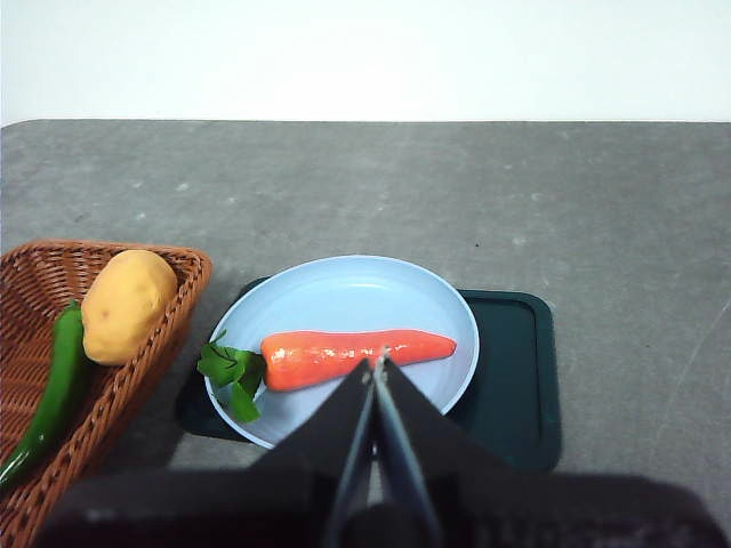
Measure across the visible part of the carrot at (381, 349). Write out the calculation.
Actual span ~ 13.3 cm
Edges: (267, 363), (453, 341)
Span in the image = sqrt((453 - 267)**2 + (363 - 341)**2) = 187 px
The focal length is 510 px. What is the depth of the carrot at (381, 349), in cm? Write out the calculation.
Distance = focal length * actual span / span in the image = 510 * 13.3 / 187 = 36.3 cm
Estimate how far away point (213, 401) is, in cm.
33.9
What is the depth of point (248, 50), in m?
0.726
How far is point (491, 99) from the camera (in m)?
0.698
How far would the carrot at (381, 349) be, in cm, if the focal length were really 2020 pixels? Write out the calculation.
Distance = focal length * actual span / span in the image = 2020 * 13.3 / 187 = 143.7 cm
